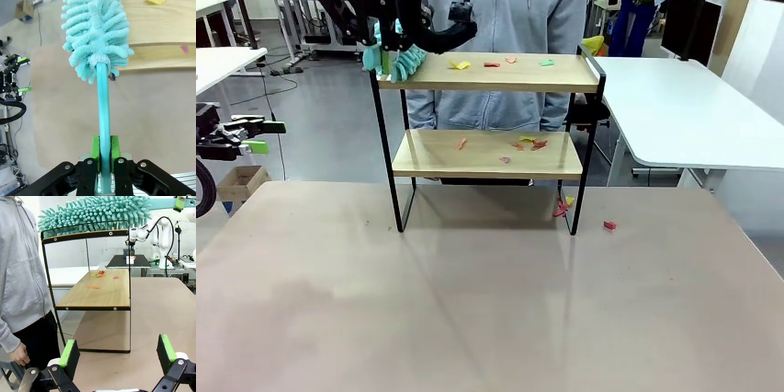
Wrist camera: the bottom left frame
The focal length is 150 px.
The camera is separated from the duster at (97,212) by 27.8 centimeters.
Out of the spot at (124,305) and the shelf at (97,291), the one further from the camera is the shelf at (97,291).
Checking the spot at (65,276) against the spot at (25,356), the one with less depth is the spot at (25,356).
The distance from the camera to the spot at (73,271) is 152.1 centimeters.
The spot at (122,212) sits 26.9 centimeters from the camera.
